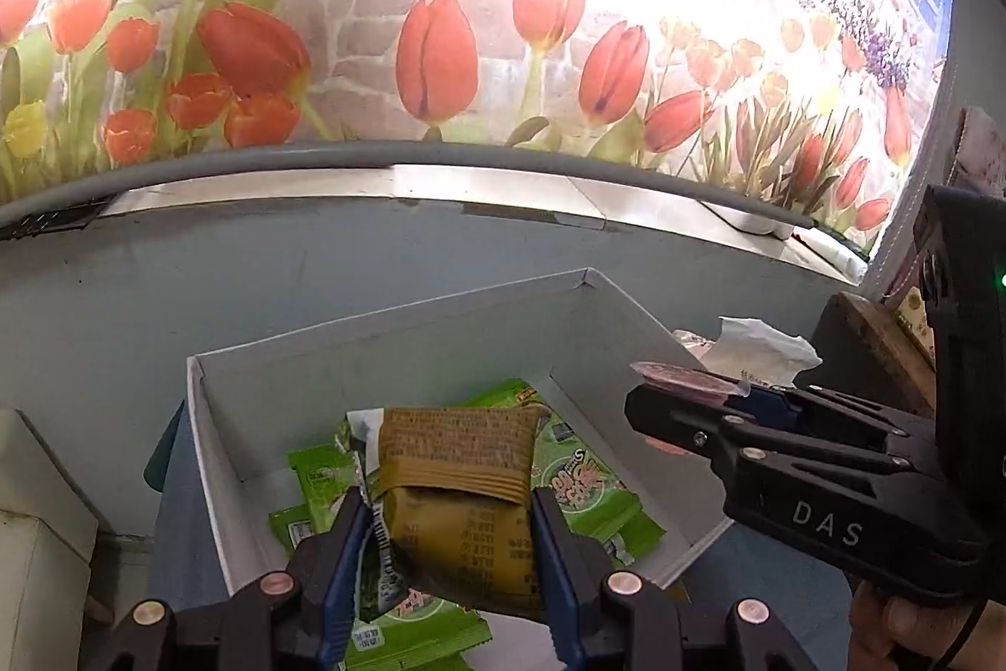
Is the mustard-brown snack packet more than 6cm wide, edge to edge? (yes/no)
No.
